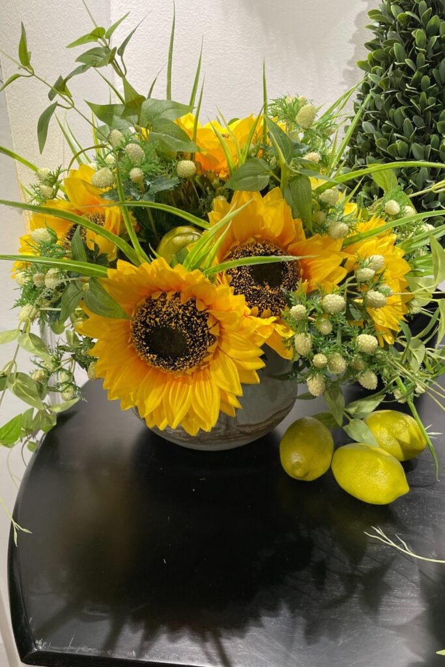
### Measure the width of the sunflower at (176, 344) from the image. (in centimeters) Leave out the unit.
16.4

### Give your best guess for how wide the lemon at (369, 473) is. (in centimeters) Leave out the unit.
6.0

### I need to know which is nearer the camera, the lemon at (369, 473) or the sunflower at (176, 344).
sunflower

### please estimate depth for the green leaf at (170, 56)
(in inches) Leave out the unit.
28.2

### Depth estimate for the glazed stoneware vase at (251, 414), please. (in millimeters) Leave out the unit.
805

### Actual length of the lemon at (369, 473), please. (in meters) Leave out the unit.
0.090

